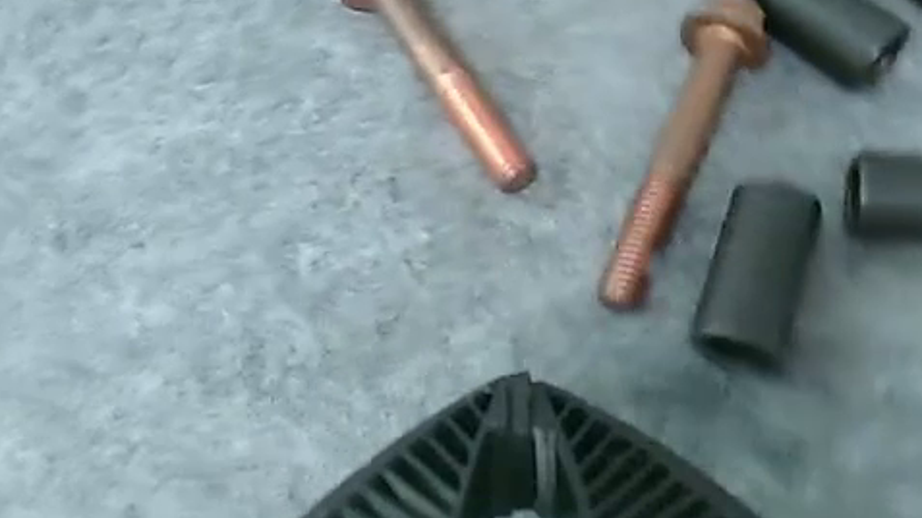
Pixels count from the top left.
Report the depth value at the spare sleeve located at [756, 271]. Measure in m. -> approx. 0.162m
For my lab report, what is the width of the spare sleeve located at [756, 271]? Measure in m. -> approx. 0.018m
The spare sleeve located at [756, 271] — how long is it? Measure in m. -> approx. 0.036m
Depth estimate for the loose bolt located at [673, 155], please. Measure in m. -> approx. 0.181m
